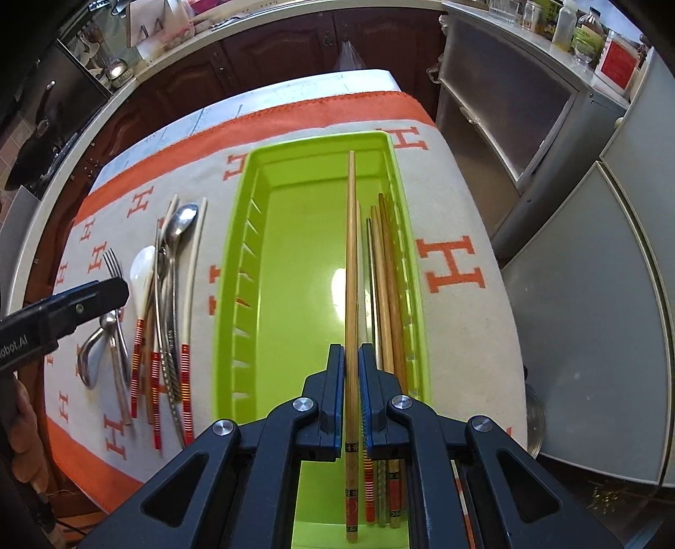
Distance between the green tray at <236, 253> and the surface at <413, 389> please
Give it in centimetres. approximately 14.1 centimetres
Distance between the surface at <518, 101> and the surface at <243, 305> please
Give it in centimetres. approximately 65.1 centimetres
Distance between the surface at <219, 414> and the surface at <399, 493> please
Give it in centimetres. approximately 12.1 centimetres
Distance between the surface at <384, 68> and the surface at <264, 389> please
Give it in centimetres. approximately 99.8 centimetres
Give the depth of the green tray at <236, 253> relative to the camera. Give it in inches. approximately 6.4 inches
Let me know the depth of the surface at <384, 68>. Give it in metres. approximately 0.656 metres
